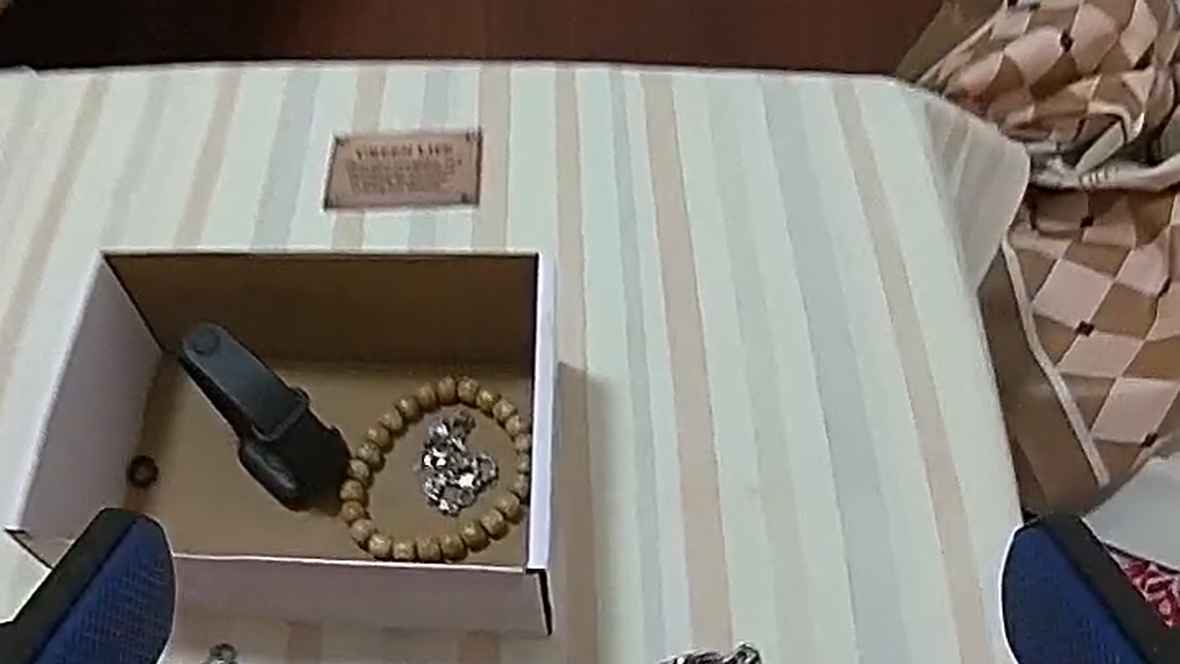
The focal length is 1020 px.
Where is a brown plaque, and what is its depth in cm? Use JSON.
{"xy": [406, 168], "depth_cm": 48.2}
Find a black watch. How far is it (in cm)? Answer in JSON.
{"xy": [267, 423], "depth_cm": 34.2}
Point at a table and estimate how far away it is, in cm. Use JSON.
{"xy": [760, 267], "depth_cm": 44.3}
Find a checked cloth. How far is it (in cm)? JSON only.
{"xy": [1138, 168], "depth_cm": 75.9}
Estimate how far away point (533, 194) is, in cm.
47.1
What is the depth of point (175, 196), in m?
0.47
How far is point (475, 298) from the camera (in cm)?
37.9
